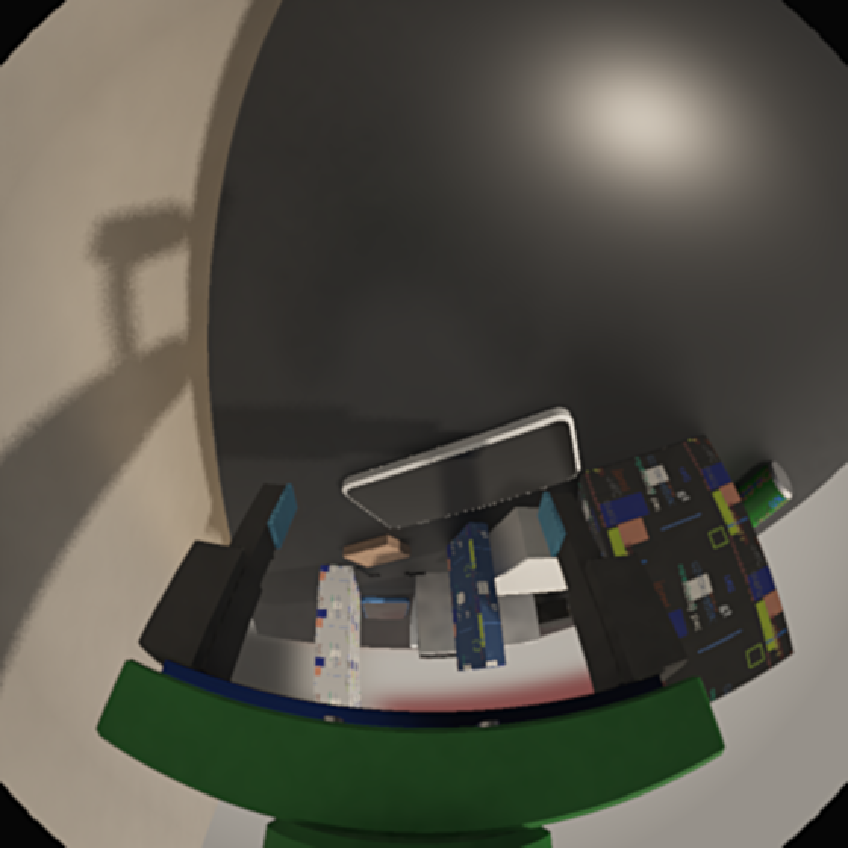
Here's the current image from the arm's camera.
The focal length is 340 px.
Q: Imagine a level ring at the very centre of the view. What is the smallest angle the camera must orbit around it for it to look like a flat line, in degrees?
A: 42°.
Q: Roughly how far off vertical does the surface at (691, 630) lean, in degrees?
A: 0°.
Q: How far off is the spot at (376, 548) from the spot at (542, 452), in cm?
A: 16.2cm.
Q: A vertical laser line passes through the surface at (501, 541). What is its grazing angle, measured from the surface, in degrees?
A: 0°.
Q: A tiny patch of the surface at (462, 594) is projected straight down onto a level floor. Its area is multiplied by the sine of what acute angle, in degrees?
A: 0°.
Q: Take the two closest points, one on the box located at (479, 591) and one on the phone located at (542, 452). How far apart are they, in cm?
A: 3.2cm.
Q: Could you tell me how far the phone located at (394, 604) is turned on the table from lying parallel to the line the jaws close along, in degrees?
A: 86°.
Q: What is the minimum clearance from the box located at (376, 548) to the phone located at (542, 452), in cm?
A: 2.7cm.
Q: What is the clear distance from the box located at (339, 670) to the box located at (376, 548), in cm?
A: 3.5cm.
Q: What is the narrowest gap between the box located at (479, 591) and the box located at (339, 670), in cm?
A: 10.8cm.
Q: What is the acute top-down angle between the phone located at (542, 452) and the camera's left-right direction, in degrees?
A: 25°.
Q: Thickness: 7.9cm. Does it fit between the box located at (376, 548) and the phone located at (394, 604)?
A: Yes.
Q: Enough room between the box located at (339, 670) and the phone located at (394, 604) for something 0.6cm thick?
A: Yes.
